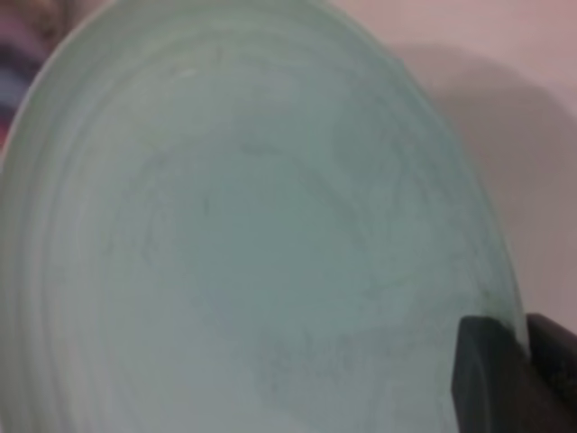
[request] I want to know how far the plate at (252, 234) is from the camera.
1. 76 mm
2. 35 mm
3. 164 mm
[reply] 3
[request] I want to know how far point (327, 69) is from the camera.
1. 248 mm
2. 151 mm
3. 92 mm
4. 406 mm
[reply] 2
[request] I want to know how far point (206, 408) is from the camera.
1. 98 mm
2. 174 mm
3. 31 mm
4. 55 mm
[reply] 2
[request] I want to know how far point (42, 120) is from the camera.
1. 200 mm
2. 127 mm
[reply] 1
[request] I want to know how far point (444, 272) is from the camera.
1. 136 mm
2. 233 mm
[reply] 1
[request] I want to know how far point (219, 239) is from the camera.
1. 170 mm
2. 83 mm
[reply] 1
